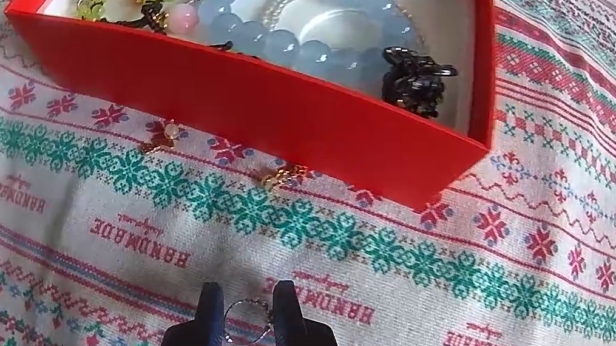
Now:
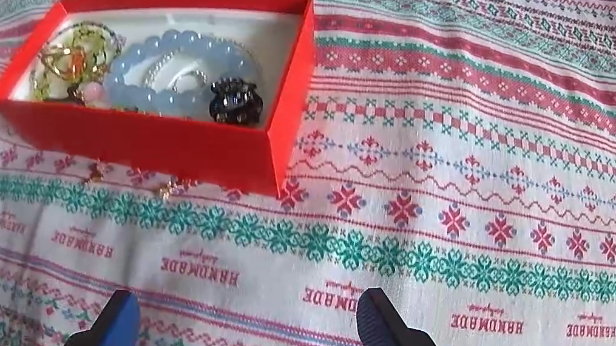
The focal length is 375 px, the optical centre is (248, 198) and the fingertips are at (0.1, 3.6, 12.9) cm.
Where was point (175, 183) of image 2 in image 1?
[283, 170]
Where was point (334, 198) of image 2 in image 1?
[481, 222]
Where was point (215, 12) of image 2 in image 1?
out of view
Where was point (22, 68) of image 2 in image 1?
out of view
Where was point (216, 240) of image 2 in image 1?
[349, 261]
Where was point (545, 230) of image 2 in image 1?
out of view
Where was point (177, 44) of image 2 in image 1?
out of view
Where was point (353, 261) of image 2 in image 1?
[493, 300]
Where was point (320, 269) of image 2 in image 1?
[464, 308]
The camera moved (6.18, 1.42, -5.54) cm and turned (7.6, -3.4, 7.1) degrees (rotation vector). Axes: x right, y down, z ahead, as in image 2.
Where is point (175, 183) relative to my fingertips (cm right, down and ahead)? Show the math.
Match in image 1: (283, 170)
Lens distortion: small
Corrected for the turn = (283, 170) rotated by (-7.6, 3.4, -7.1) degrees = (305, 214)
Shift in x = 305 − 175 = 130 px
Pixels from centre = 305 − 248 = 57 px
Depth = (focal length × move right − pixels from centre × move ahead) / shift = (375 × 6.18 − 57 × (-5.54)) / 130 = (2317.5 − (-315.78)) / 130 = 2633.28 / 130 = 20.3 cm
Right of the camera = (x − centre x) × depth / focal length = (175 − 248) × 20.3 / 375 = -4.0 cm
Down from the camera = (y − centre y) × depth / focal length = (183 − 198) × 20.3 / 375 = -0.8 cm
From the fingertips = (right, down, depth) − fingertips = (-4.0, -0.8, 20.3) − (0.1, 3.6, 12.9) = (-4.1, -4.4, 7.4) cm
If I closed now, would that point be between the fingertips? no
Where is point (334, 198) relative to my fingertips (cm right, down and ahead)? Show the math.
Match in image 1: (481, 222)
Lens distortion: too large to triangulate
Depth ≈ 17.8 cm
Right of the camera = (x − centre x) × depth / focal length = (334 − 248) × 17.8 / 375 = 4.1 cm
Down from the camera = (y − centre y) × depth / focal length = (198 − 198) × 17.8 / 375 = 0.0 cm
From the fingertips = (right, down, depth) − fingertips = (4.1, 0.0, 17.8) − (0.1, 3.6, 12.9) = (4.0, -3.6, 4.9) cm
If I closed now, would that point be between the fingertips? no
